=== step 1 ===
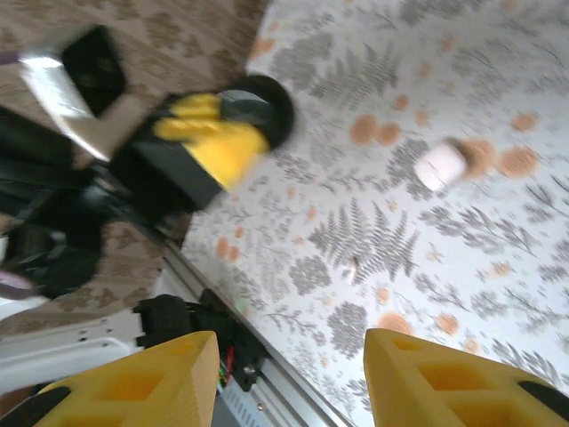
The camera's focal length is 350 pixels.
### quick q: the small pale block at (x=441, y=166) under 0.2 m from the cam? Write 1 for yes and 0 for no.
0

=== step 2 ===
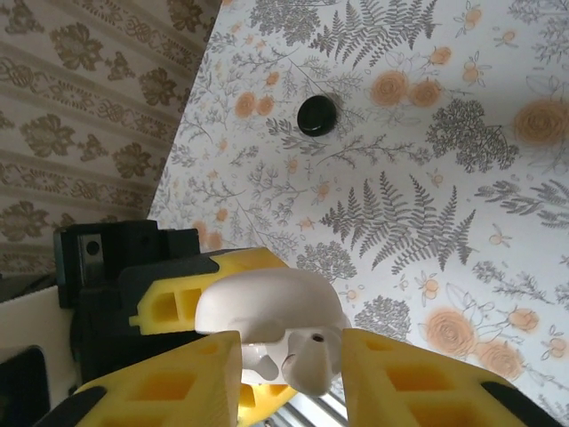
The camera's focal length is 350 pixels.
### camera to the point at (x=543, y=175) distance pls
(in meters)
About 0.280 m.

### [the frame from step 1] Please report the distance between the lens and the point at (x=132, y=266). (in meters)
About 0.770 m.

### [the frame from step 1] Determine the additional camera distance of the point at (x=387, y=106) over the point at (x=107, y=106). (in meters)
About 0.228 m.

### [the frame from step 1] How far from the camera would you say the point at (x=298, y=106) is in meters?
About 0.558 m.

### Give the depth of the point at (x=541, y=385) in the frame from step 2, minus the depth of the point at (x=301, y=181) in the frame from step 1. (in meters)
-0.255 m.

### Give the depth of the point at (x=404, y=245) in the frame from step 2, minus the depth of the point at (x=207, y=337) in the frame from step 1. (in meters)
0.253 m.

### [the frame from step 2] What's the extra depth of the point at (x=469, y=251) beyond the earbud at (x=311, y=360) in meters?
About 0.213 m.

